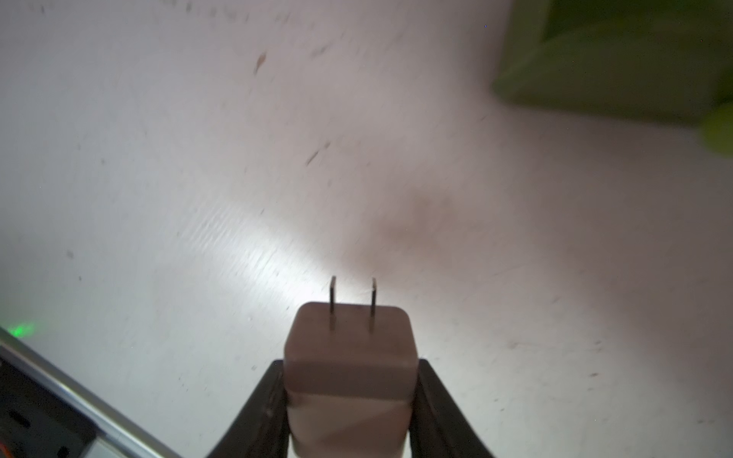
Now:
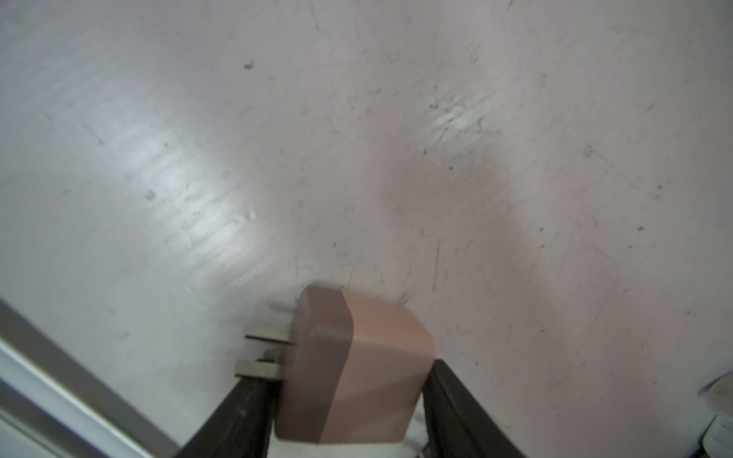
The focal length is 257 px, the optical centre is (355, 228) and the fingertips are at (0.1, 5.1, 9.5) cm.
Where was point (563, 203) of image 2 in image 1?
[507, 380]
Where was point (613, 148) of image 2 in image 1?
[535, 335]
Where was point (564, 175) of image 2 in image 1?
[499, 364]
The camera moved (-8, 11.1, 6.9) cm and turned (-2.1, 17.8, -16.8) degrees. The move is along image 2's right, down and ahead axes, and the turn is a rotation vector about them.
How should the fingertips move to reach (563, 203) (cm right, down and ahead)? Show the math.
Match in image 1: (507, 380)
Lens distortion: small
Without the rotation = (507, 380) rotated by (2.1, -17.8, 16.8) degrees = (371, 376)
Disparity in x = 371 - 563 = -192 px
Pixels from centre = 371 - 355 = 16 px
Depth = (focal length × move right - pixels from centre × move ahead) / disparity = (257 × (-8) - 16 × 6.9) / (-192) = (-2056 - 110.4) / (-192) = -2166.4 / (-192) = 11.3 cm
Right of the camera = (x - centre x) × depth / focal length = (563 - 355) × 11.3 / 257 = 9.1 cm
Down from the camera = (y - centre y) × depth / focal length = (203 - 228) × 11.3 / 257 = -1.1 cm
From the fingertips = (right, down, depth) - fingertips = (9.1, -1.1, 11.3) - (0.1, 5.1, 9.5) = (9.0, -6.2, 1.8) cm
Would the fingertips close on that exact spot? no
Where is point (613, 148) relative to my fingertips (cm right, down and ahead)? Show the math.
Match in image 1: (535, 335)
Lens distortion: small
Without the rotation = (535, 335) rotated by (2.1, -17.8, 16.8) degrees = (404, 341)
Disparity in x = 404 - 613 = -209 px
Pixels from centre = 404 - 355 = 49 px
Depth = (focal length × move right - pixels from centre × move ahead) / disparity = (257 × (-8) - 49 × 6.9) / (-209) = (-2056 - 338.1) / (-209) = -2394.1 / (-209) = 11.5 cm
Right of the camera ≈ 11.6 cm
Down from the camera ≈ -3.4 cm
From the fingertips = (right, down, depth) - fingertips = (11.6, -3.4, 11.5) - (0.1, 5.1, 9.5) = (11.5, -8.5, 2.0) cm
Would the fingertips close on that exact spot? no
